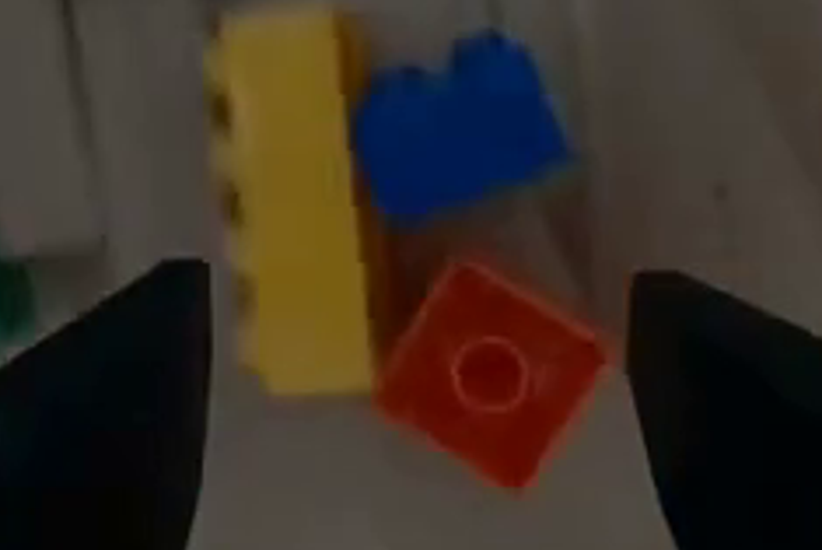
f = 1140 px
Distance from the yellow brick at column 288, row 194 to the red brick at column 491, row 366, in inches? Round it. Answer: 2 in
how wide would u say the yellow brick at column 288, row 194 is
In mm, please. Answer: 24 mm
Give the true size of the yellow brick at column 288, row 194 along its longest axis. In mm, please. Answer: 66 mm
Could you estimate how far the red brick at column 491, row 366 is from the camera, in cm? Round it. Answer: 20 cm
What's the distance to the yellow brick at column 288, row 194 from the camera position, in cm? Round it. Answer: 19 cm
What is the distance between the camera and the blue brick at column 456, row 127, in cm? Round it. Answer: 19 cm
